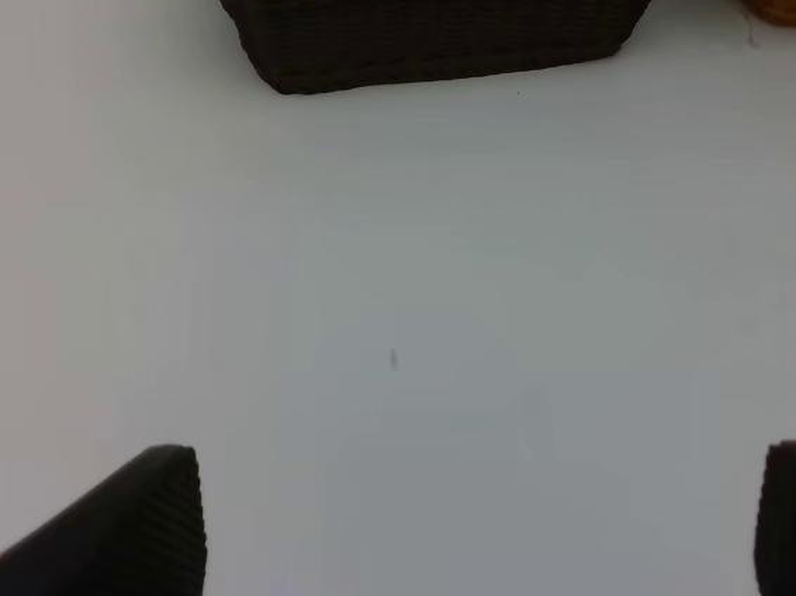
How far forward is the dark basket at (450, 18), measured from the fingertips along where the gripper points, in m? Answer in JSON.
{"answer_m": 0.416}
